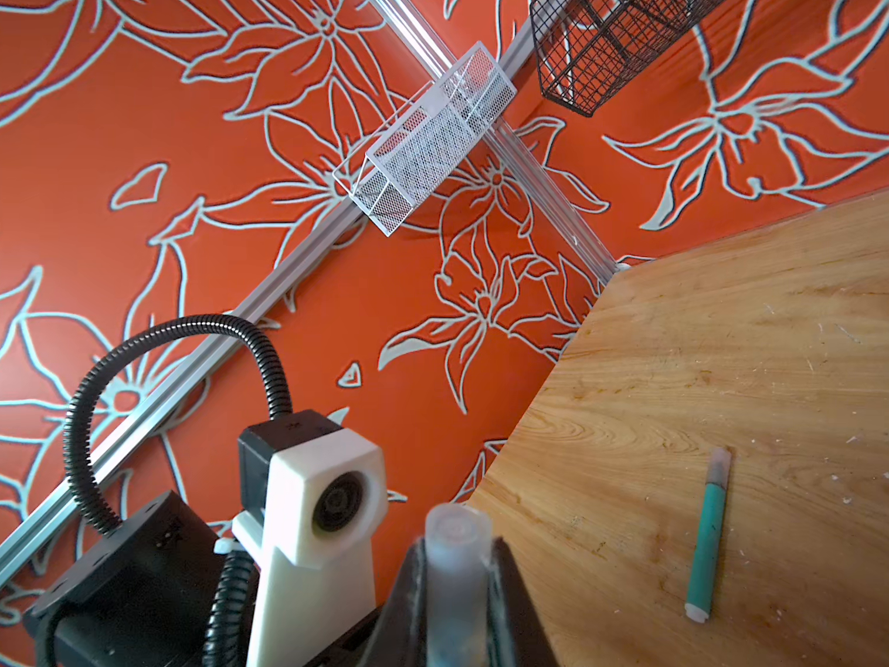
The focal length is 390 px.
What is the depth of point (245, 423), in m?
0.554
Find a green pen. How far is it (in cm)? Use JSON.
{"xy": [700, 594], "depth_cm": 28.5}
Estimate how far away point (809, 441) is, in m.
0.309
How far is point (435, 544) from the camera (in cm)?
8.2
